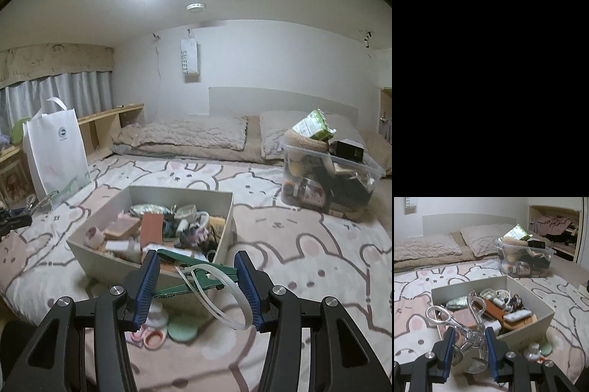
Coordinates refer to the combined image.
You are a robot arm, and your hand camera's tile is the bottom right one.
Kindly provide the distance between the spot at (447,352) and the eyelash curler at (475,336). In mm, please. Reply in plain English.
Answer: I get 42 mm.
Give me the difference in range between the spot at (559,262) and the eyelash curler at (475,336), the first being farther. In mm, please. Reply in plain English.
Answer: The spot at (559,262) is farther by 1041 mm.
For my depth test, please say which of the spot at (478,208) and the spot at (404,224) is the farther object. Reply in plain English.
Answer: It's the spot at (478,208).
